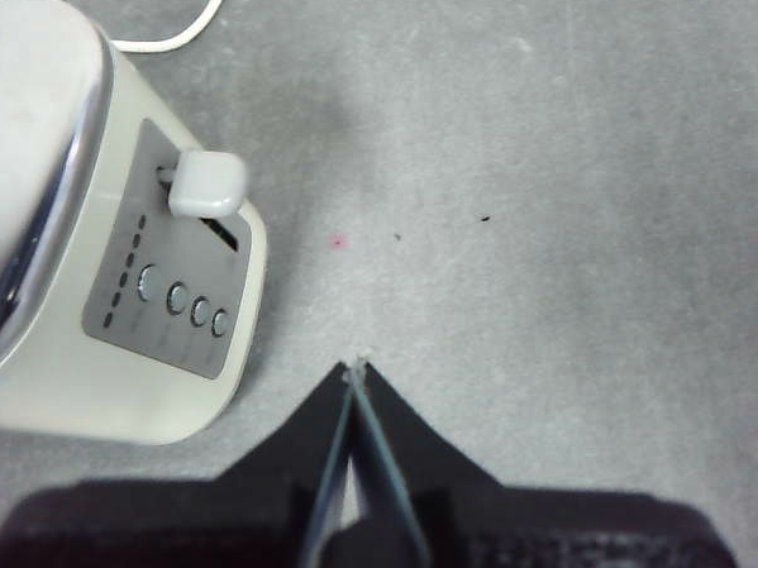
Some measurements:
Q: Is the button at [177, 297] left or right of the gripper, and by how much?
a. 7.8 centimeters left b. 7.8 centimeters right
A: a
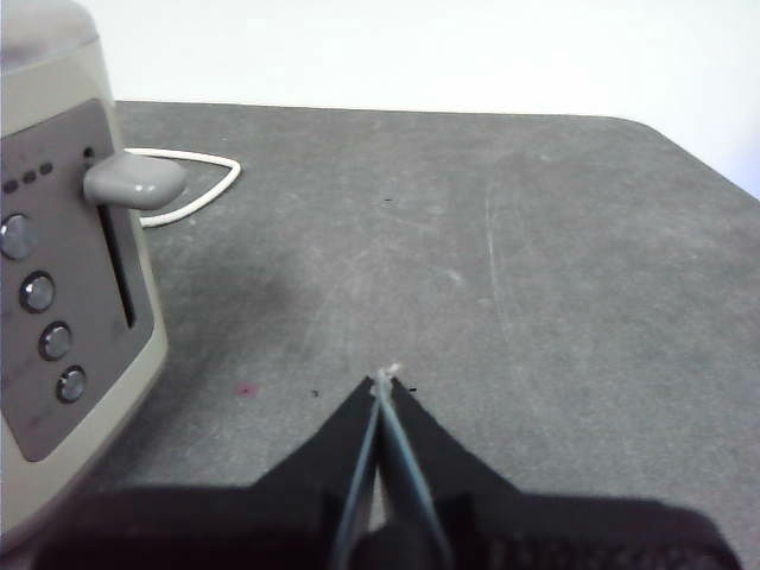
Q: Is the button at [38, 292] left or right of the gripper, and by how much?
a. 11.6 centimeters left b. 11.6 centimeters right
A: a
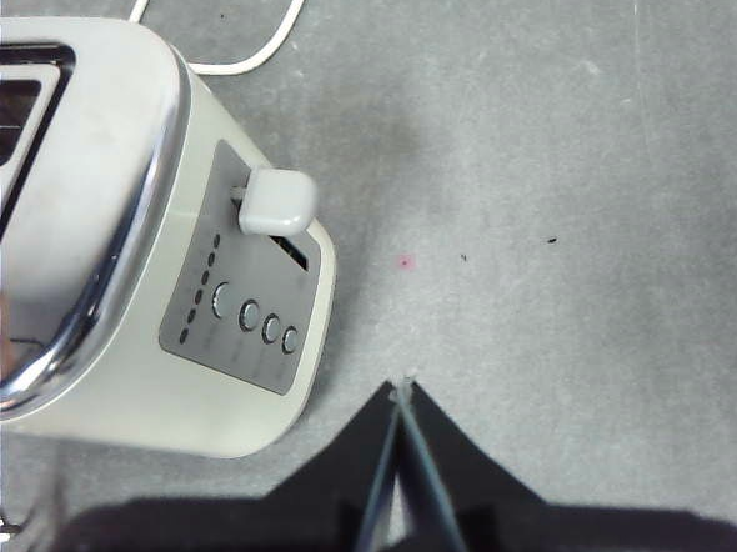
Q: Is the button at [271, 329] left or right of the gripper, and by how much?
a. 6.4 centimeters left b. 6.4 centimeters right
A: a
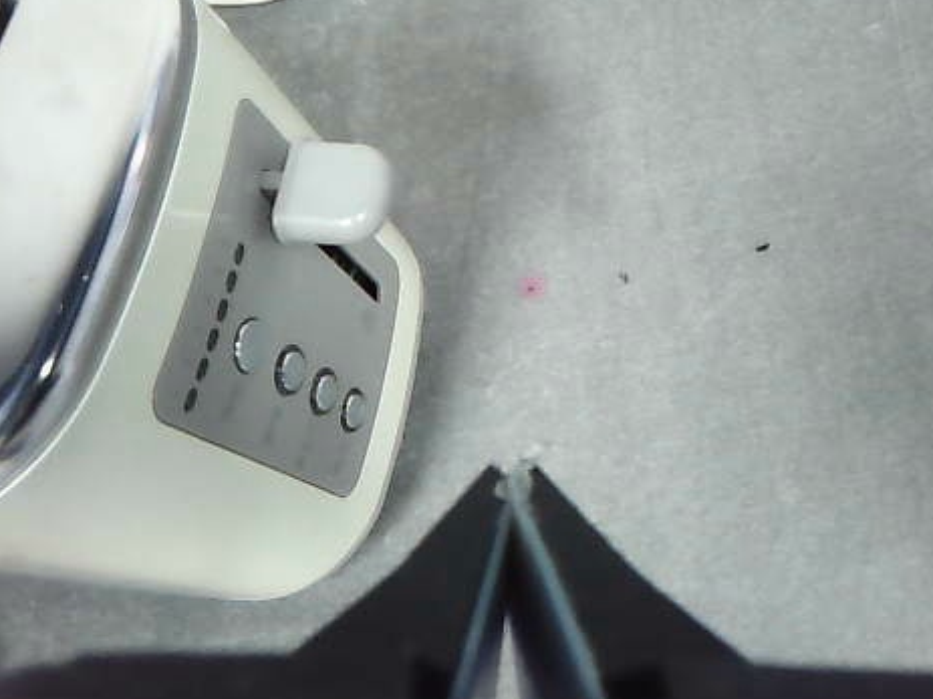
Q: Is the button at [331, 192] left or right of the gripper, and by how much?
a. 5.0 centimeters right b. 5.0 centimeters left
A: b
